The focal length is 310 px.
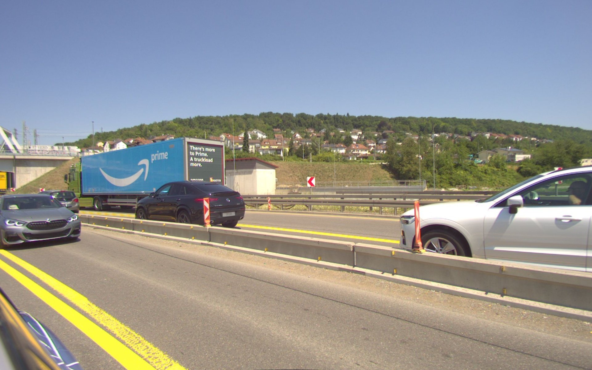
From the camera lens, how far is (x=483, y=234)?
4357 mm

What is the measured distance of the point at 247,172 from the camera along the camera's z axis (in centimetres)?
3716

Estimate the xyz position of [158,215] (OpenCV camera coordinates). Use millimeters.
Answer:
(-4679, 1060, 10825)

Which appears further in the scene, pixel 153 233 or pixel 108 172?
pixel 108 172

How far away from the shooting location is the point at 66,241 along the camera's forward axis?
9.07m

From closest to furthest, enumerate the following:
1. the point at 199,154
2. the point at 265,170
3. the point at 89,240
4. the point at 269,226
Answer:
the point at 89,240, the point at 269,226, the point at 199,154, the point at 265,170

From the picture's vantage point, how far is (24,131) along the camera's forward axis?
77.7m

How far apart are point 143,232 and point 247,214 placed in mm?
3323

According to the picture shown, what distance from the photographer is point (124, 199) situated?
2211 cm

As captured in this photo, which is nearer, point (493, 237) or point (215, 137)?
point (493, 237)

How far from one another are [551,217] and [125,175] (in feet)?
68.1

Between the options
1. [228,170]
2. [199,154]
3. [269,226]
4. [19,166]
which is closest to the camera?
[269,226]

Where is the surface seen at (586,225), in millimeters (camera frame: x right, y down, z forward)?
(3515, 486, 3668)

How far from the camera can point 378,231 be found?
9215 mm

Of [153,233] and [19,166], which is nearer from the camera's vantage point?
[153,233]

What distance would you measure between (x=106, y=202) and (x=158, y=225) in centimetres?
1557

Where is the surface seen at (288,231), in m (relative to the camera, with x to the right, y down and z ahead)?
(-0.08, 1.45, 9.63)

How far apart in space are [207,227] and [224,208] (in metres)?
0.62

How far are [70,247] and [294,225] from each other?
6.66 meters

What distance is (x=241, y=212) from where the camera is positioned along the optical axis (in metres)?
9.31

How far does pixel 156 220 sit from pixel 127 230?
0.99m

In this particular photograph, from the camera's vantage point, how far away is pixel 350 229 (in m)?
9.63

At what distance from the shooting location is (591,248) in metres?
3.66
